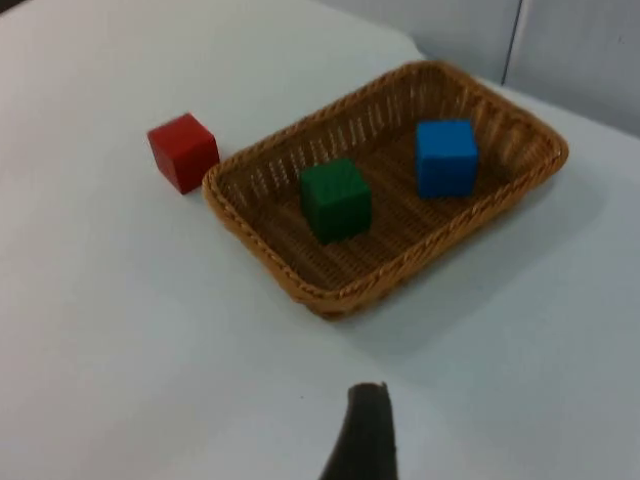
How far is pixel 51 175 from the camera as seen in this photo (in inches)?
25.61

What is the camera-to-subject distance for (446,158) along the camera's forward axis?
1.822 feet

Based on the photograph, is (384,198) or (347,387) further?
(384,198)

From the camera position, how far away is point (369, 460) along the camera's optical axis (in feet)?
0.29

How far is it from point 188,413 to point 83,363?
0.333ft

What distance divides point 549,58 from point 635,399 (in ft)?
1.28

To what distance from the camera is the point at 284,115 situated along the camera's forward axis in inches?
27.64

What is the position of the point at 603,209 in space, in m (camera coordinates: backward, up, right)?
(-0.590, 0.029, 0.266)

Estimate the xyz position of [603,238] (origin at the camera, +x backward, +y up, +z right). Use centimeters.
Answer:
(-56.7, 0.1, 25.6)

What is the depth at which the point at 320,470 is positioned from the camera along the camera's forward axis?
0.44 m

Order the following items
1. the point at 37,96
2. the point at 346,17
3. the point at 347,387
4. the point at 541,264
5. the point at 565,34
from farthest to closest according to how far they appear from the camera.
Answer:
the point at 346,17 > the point at 37,96 > the point at 565,34 > the point at 541,264 > the point at 347,387

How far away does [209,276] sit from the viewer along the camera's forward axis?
55.6 cm

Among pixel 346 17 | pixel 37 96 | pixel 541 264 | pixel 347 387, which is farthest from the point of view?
pixel 346 17

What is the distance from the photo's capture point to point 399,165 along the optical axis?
24.64 inches

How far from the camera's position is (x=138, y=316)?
53.1 cm

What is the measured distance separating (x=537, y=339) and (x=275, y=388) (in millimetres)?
212

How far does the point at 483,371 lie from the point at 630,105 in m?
0.36

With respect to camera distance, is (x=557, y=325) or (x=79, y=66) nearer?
(x=557, y=325)

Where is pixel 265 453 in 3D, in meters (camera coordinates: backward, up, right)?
(-0.447, -0.154, -0.039)

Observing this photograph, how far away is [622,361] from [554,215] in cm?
15.7

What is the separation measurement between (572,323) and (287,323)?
0.766 ft

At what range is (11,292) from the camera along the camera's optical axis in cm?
55.3

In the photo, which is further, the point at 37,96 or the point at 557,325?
the point at 37,96
